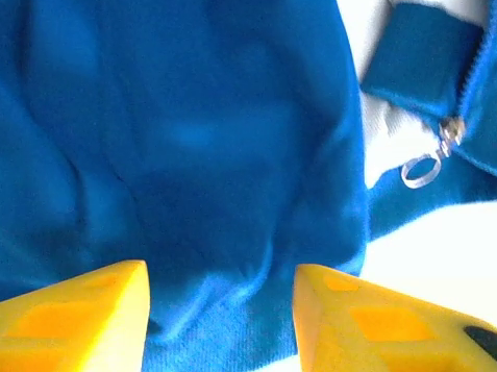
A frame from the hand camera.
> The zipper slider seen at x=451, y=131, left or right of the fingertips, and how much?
right by 112 millimeters
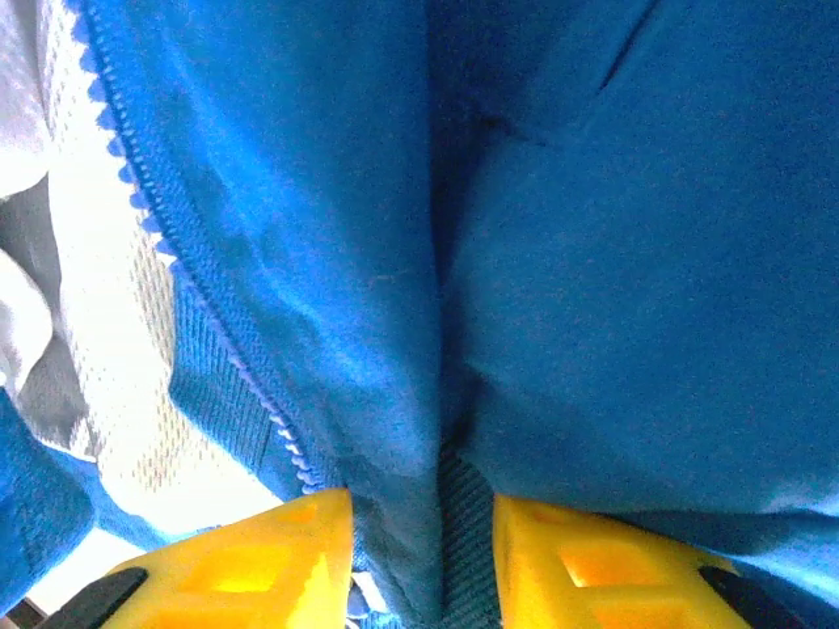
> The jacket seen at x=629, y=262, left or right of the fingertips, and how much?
right by 25 millimeters
